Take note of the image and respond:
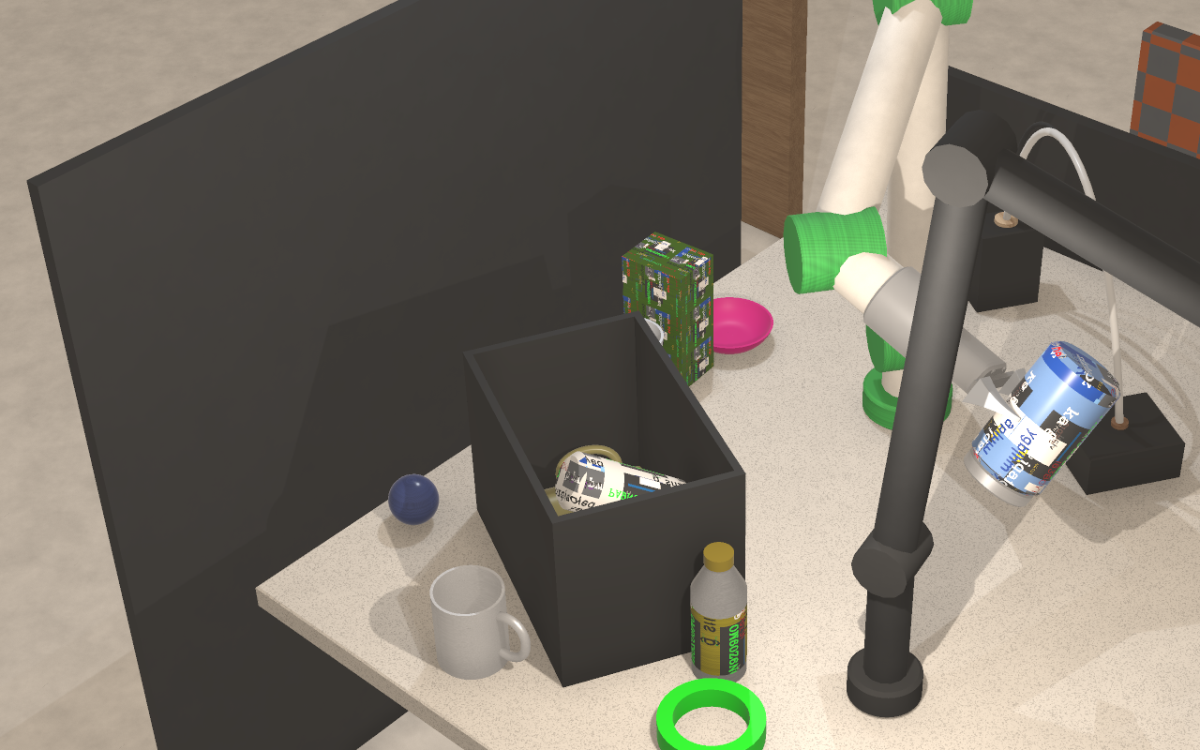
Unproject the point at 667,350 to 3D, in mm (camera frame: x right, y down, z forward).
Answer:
(81, -30, 2528)

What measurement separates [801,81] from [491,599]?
6.047 feet

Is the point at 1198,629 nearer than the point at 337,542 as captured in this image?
Yes

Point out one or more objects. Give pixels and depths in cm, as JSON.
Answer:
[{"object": "box", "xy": [674, 298], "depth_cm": 247.5}]

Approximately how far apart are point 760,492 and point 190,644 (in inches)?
30.02

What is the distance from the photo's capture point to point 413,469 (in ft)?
9.329

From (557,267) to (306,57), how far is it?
2.000 feet

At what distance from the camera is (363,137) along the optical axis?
2520 mm

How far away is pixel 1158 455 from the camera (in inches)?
93.01

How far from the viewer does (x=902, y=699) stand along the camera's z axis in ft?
6.881

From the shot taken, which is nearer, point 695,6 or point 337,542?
point 337,542

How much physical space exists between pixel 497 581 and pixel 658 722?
0.737ft

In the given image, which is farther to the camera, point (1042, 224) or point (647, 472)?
point (647, 472)

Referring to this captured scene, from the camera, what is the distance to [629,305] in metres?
2.531

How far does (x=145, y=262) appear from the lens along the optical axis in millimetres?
2344

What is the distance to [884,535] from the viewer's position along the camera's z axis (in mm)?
1992

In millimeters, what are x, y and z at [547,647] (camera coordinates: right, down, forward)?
(-55, 281, 2193)

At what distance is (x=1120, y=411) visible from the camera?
7.779 ft
